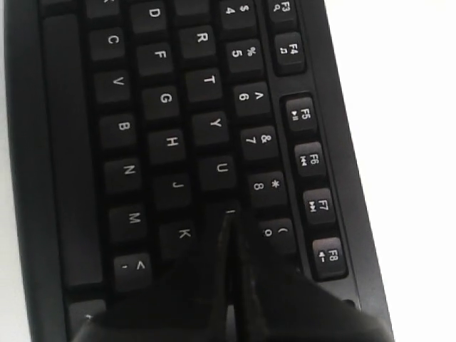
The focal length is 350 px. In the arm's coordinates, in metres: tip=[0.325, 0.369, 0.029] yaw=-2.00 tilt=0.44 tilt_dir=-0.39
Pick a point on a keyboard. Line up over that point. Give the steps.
Keyboard: at (165, 100)
Going straight down, the gripper lands at: (231, 245)
Gap right in the image ~ -0.029 m
Gap up in the image ~ 0.059 m
Image right, in the arm's axes = (cos(yaw), sin(yaw)) = (cos(-2.00), sin(-2.00)) = (-0.416, -0.909)
Image up, in the arm's axes = (-sin(yaw), cos(yaw)) = (0.909, -0.416)
Move = gap right * image right + gap up * image up = -0.029 * (-0.416, -0.909) + 0.059 * (0.909, -0.416) = (0.066, 0.002) m
Goal = tip + move = (0.325, 0.369) + (0.066, 0.002) = (0.391, 0.371) m
Distance to move = sqrt(0.066**2 + 0.002**2) = 0.066 m
Already lined up (within 0.02 m)? 0.066 >= 0.02, so no
